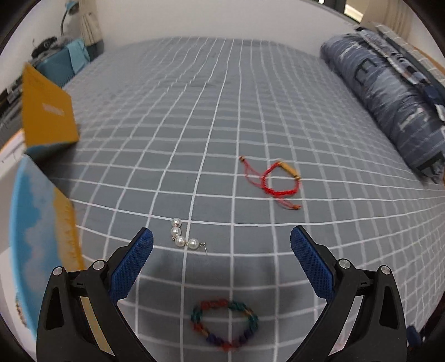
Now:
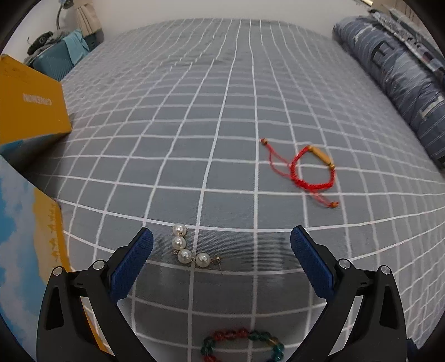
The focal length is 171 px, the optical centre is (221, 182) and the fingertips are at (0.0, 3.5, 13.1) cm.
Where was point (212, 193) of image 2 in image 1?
[201, 197]
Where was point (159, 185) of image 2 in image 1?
[160, 190]
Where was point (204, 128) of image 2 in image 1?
[196, 146]
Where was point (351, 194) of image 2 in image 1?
[314, 200]
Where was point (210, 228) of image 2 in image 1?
[199, 222]
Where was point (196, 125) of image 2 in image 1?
[189, 143]
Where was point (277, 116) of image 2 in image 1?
[256, 137]
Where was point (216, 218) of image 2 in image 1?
[203, 215]
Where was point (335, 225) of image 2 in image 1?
[297, 223]
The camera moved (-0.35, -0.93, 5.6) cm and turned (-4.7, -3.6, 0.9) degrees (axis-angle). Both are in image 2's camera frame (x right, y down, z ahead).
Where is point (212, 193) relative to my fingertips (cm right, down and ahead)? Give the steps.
Match in image 1: (201, 197)
Lens distortion: too large to triangulate
Estimated depth ≈ 16.2 cm
Right of the camera = (x - centre x) × depth / focal length = (212 - 221) × 16.2 / 171 = -0.9 cm
Down from the camera = (y - centre y) × depth / focal length = (193 - 182) × 16.2 / 171 = 1.0 cm
Offset = (right, down, depth) - fingertips = (-0.9, 1.0, 16.2) - (0.0, 3.5, 13.1) = (-0.9, -2.5, 3.1) cm
Would the fingertips close on that exact spot? no
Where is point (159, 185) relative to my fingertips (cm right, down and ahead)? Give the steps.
Match in image 1: (160, 190)
Lens distortion: small
With the camera's turn undone = (160, 190) rotated by (4.7, 3.6, -0.9) degrees = (172, 177)
Parallax in x = 172 - 159 = 13 px
Pixels from centre = 172 - 221 = -49 px
Depth = (focal length × move right - pixels from centre × move ahead) / parallax = (171 × (-0.35) - (-49) × 5.6) / 13 = (-59.85 - (-274.4)) / 13 = 214.55 / 13 = 16.5 cm
Right of the camera ≈ -6.3 cm
Down from the camera ≈ 0.3 cm
Offset = (right, down, depth) - fingertips = (-6.3, 0.3, 16.5) - (0.0, 3.5, 13.1) = (-6.3, -3.2, 3.4) cm
Would the fingertips close on that exact spot? no
